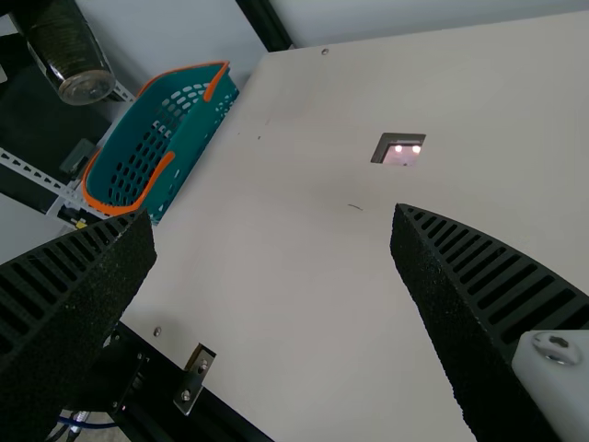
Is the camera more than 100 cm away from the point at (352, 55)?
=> no
